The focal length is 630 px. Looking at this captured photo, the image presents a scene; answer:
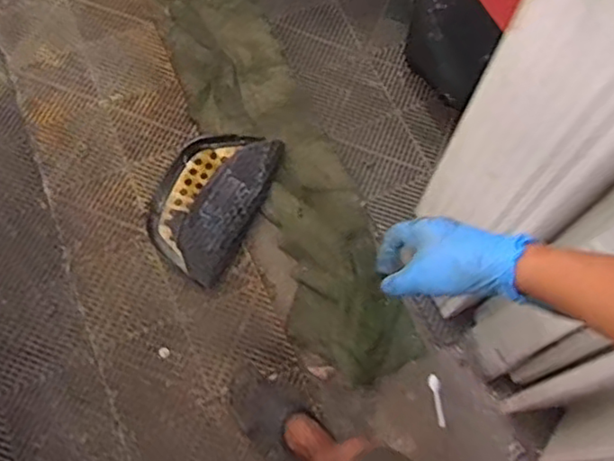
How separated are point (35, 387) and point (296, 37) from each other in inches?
43.79

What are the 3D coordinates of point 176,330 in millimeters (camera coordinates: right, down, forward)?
(-295, 226, 1425)

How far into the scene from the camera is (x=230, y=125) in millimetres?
1632

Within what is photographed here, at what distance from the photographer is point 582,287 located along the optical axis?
49.7 centimetres

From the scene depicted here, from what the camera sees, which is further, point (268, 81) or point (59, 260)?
point (268, 81)

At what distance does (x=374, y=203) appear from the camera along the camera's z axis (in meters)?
1.561

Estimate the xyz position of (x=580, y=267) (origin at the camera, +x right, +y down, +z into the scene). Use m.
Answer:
(0.216, 0.030, 0.500)

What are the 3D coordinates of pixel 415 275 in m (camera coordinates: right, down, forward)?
(0.101, 0.042, 0.591)

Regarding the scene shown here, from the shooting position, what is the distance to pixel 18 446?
4.302 feet

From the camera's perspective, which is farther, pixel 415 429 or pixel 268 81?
pixel 268 81

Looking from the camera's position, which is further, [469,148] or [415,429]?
[415,429]

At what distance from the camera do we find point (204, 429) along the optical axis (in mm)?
1337

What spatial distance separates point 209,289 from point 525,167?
821mm

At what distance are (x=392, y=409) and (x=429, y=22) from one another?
915 millimetres

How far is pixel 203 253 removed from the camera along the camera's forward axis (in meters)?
1.470

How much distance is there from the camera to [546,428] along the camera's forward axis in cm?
133.6

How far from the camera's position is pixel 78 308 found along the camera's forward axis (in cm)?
144.2

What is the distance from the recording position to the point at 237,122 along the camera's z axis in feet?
5.369

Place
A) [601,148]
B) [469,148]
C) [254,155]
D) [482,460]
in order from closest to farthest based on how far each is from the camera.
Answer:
[601,148] < [469,148] < [482,460] < [254,155]

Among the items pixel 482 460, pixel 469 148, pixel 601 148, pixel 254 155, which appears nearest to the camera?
pixel 601 148

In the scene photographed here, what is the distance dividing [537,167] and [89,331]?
1035mm

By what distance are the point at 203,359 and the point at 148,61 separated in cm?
82.5

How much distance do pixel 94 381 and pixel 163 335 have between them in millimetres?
173
